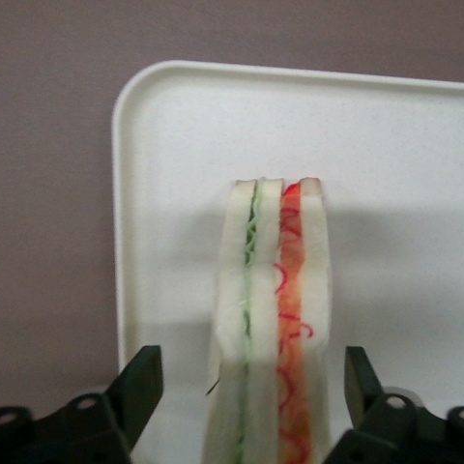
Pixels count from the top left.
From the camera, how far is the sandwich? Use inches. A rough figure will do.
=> 6 inches
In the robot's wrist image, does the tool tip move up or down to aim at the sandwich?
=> Up
